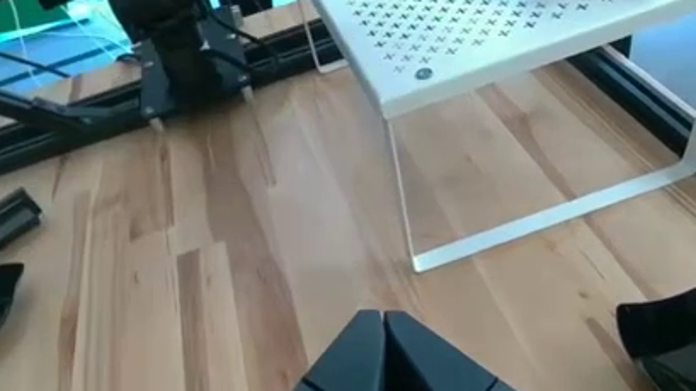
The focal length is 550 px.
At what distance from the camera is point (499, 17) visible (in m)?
0.34

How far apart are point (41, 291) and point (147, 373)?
0.15 meters

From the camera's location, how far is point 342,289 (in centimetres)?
40.8

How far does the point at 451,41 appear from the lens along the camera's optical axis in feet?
1.08

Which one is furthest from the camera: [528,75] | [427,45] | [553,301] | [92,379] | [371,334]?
[528,75]

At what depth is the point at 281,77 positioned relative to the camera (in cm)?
63.9

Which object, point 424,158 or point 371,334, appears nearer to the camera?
point 371,334

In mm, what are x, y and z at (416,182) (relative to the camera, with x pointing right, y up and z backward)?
(57, 10, -473)

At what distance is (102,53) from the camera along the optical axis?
9.049 feet

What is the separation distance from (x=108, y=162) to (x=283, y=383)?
355 millimetres

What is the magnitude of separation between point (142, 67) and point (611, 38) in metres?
0.54

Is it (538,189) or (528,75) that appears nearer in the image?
(538,189)

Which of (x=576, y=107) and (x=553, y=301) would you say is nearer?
(x=553, y=301)

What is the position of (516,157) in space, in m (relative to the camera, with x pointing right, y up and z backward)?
(0.141, 0.031, -0.471)

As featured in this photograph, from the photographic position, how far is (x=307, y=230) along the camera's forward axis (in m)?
0.46

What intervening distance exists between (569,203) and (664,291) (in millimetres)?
95

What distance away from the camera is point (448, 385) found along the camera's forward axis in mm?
71

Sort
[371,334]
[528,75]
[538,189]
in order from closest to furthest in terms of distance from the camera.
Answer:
[371,334]
[538,189]
[528,75]

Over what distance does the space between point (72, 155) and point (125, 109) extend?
0.260 ft

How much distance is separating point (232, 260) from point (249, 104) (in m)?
0.23

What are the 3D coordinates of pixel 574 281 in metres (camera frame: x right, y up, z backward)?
(0.154, -0.059, -0.374)

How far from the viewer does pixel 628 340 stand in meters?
0.32

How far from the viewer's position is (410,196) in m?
0.46
